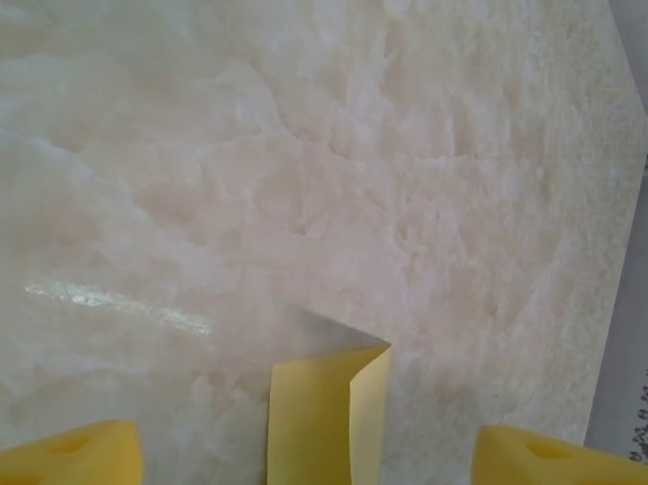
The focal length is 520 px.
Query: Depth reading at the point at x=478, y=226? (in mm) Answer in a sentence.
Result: I'd say 379mm.
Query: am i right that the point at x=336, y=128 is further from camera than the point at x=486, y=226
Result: no
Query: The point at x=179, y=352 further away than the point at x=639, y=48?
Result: no
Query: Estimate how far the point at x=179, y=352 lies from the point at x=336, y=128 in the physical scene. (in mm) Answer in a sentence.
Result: The distance is about 128mm.
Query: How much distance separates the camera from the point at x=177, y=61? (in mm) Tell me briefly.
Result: 186mm, roughly.
